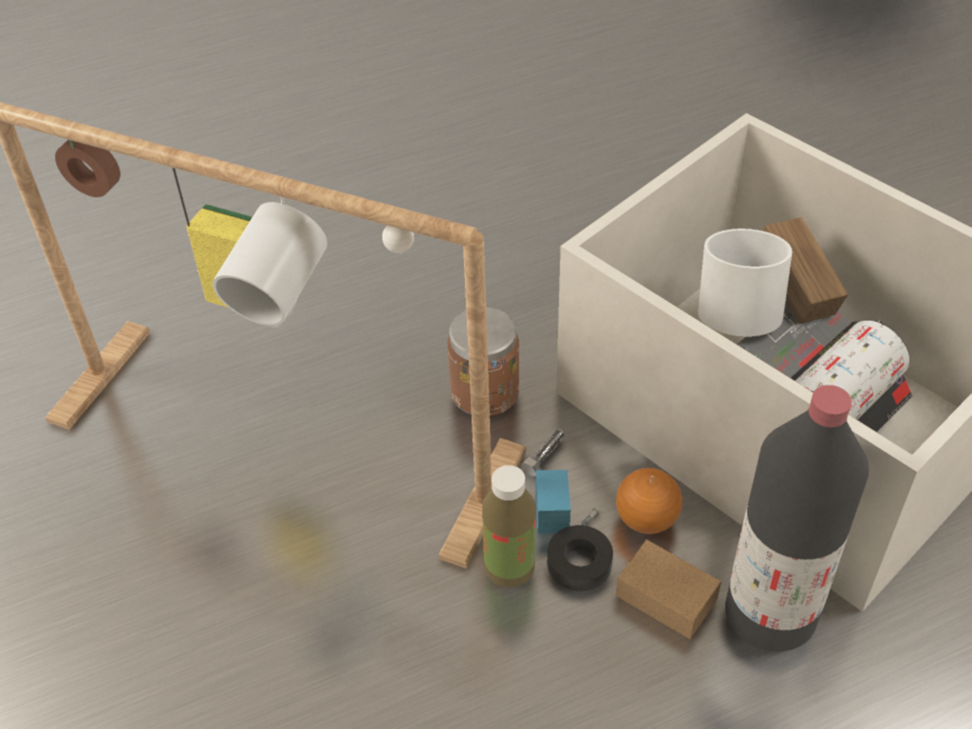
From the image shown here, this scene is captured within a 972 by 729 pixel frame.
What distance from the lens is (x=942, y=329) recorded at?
1288 millimetres

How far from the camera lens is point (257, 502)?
4.168ft

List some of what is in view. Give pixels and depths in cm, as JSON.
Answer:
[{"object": "bolt", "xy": [542, 454], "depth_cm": 128.7}, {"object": "bottle", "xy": [796, 524], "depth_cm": 99.3}]

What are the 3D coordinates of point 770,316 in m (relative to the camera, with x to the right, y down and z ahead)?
(0.287, -0.048, 1.229)

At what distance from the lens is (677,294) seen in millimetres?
1429

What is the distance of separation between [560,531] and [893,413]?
37.4cm

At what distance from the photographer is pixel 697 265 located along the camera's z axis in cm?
142.6

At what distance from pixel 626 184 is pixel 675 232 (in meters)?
0.28

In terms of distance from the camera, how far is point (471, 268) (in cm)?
100.5

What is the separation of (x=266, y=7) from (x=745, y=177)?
0.91 m

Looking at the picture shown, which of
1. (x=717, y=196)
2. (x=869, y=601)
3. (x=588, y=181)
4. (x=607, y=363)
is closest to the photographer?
(x=869, y=601)

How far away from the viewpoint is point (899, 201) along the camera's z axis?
4.057 ft

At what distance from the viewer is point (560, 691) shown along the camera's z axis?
3.670 ft

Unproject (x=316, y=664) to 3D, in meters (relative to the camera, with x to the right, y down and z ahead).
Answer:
(-0.159, 0.282, 1.143)

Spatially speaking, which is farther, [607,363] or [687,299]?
[687,299]

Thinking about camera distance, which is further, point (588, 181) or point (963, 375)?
point (588, 181)

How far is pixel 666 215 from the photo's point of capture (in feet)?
4.28

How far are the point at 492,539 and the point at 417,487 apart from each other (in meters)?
0.16
